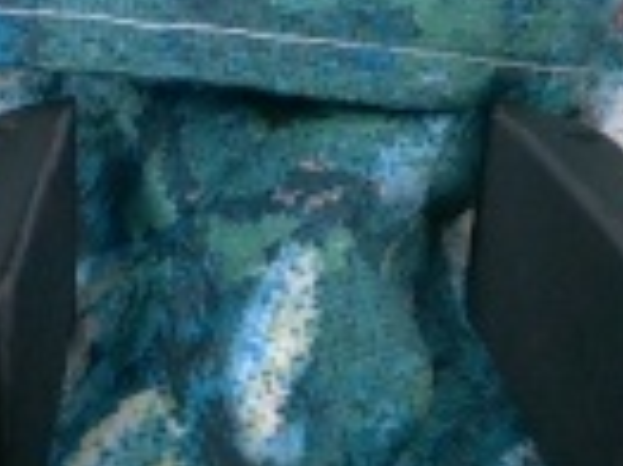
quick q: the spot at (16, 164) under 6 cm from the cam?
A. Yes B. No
B
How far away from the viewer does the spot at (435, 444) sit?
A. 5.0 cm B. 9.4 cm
B
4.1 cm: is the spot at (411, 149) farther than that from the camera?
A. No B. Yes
B
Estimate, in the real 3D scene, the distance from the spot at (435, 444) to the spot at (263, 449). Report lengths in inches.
0.6 in
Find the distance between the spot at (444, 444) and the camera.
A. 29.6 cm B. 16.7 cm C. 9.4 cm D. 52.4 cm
C
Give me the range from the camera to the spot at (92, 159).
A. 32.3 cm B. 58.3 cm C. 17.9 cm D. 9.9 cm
D
